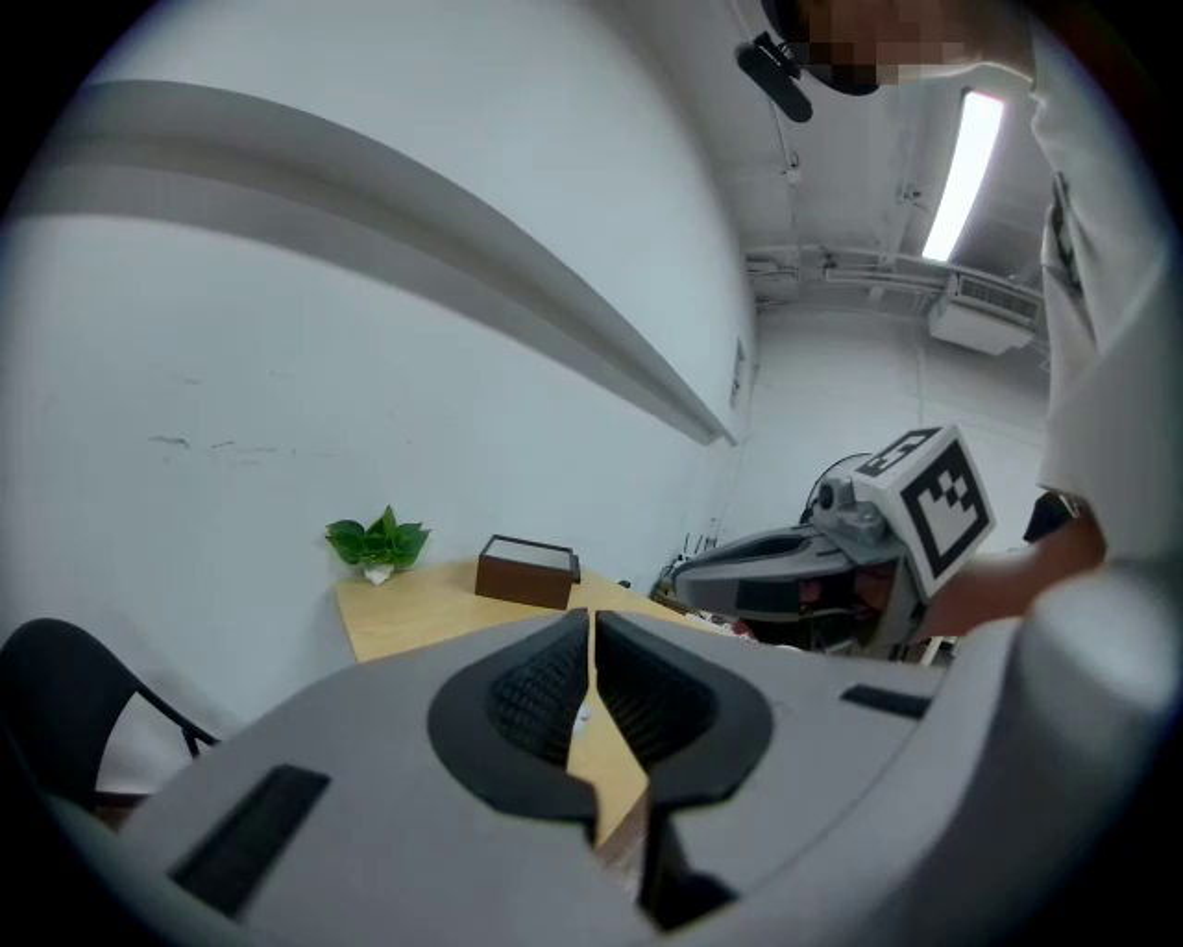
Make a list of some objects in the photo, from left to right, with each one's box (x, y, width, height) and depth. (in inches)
1. green potted plant: [325, 507, 106, 79]; 18.8 in
2. brown wooden box: [475, 535, 102, 74]; 21.8 in

